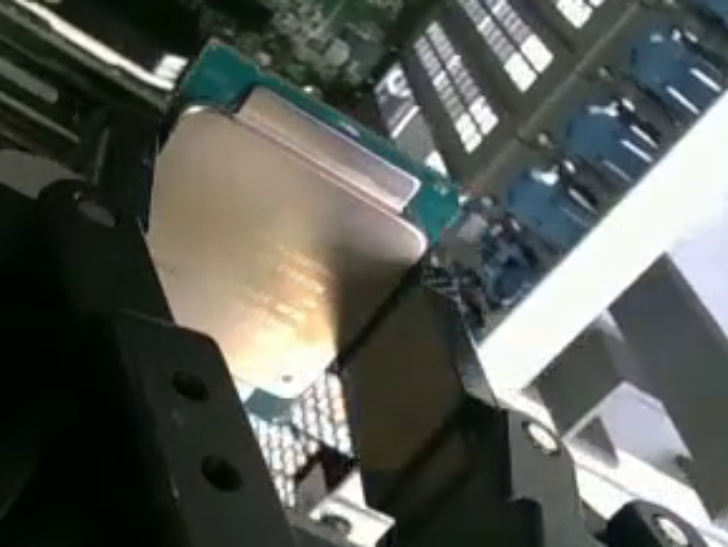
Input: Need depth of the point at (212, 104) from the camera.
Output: approx. 0.133 m
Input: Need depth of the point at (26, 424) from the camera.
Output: approx. 0.091 m
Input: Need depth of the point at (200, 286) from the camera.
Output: approx. 0.150 m
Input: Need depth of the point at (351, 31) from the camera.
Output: approx. 0.340 m
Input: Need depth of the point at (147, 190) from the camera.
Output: approx. 0.122 m
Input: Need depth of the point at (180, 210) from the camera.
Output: approx. 0.143 m
